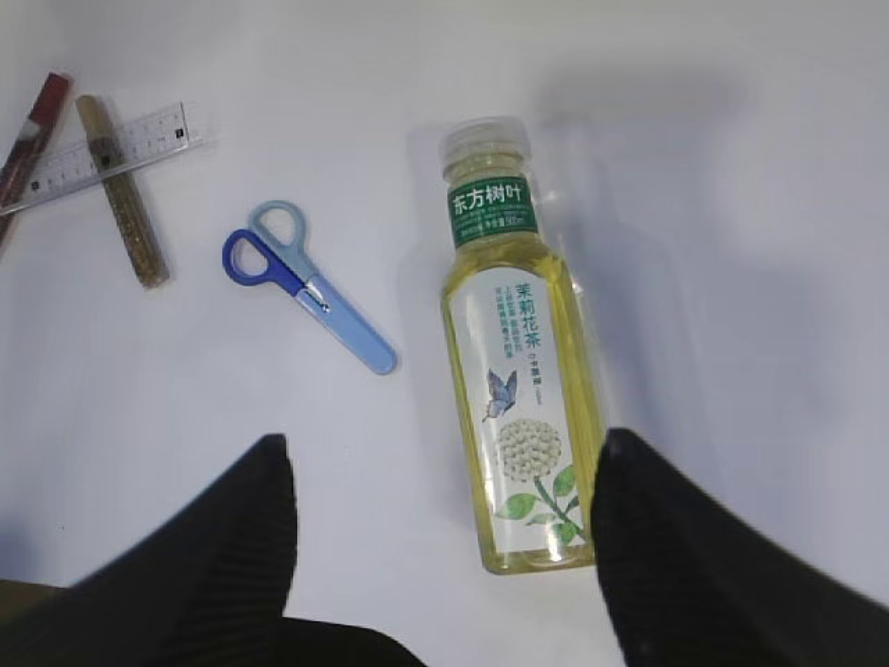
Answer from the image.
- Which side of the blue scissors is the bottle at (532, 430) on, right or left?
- Right.
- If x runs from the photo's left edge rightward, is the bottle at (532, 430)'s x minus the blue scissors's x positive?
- Yes.
